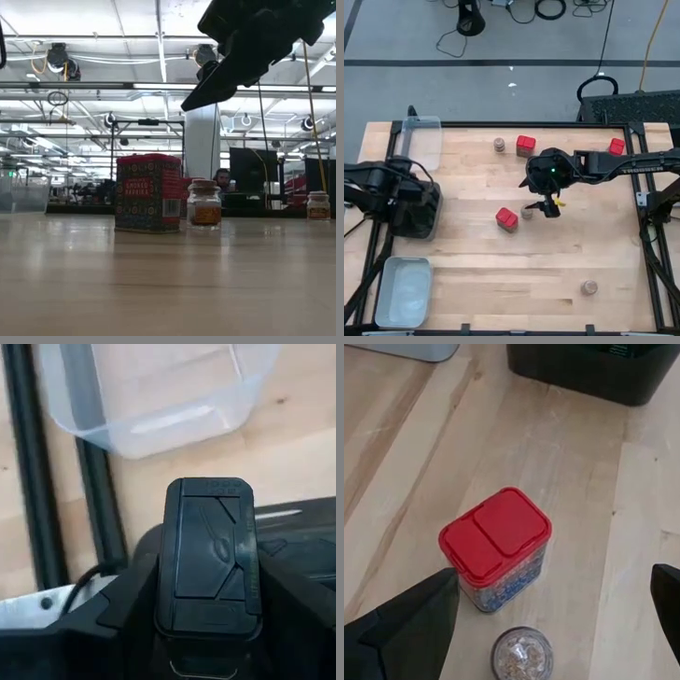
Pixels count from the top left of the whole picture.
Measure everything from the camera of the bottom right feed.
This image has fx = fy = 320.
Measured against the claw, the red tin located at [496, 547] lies left.
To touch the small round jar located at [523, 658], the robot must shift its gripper 9 mm to the left, 86 mm down and 55 mm forward.
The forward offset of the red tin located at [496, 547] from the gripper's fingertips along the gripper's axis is 85 mm.
